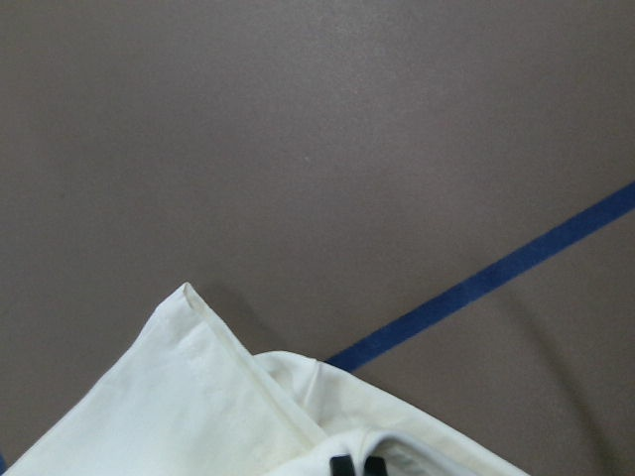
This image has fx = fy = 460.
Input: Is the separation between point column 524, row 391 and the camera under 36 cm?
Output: Yes
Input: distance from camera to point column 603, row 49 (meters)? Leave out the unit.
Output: 0.207
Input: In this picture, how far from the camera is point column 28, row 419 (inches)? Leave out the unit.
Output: 8.7
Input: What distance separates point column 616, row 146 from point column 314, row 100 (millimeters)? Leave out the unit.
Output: 137
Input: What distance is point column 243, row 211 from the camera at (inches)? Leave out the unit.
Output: 8.6
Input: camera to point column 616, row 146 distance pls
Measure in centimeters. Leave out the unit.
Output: 20.2
